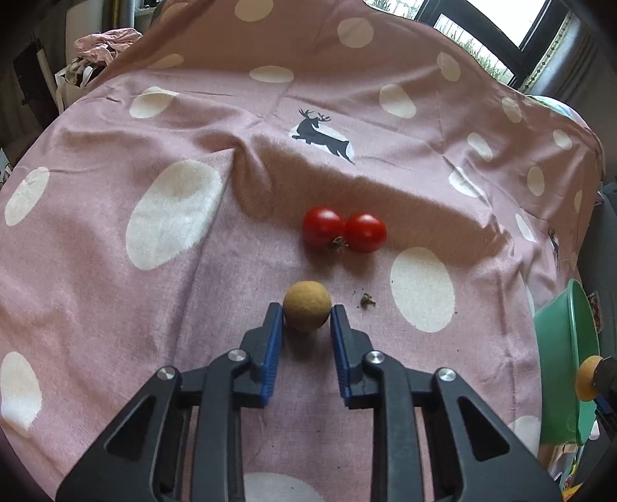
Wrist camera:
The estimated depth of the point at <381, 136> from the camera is 26 cm.
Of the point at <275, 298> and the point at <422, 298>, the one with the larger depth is the point at <422, 298>.
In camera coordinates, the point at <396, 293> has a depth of 16 cm.
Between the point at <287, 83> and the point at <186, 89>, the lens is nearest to the point at <186, 89>.
